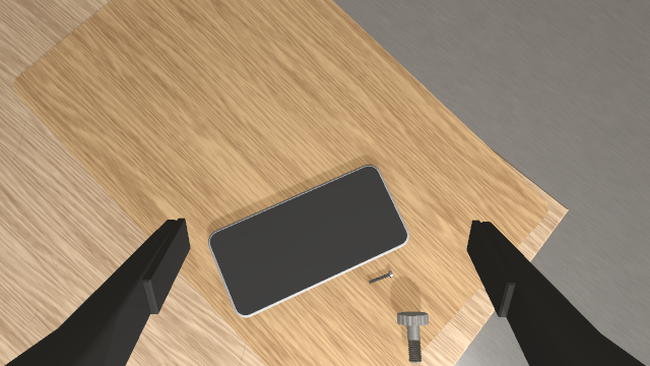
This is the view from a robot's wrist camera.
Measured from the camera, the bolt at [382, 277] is 0.341 m away.
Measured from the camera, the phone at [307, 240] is 0.339 m away.
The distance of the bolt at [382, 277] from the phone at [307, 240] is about 0.068 m.
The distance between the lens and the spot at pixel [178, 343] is 0.334 m.
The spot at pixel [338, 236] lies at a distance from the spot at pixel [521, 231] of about 0.154 m.
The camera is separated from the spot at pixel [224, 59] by 0.371 m.
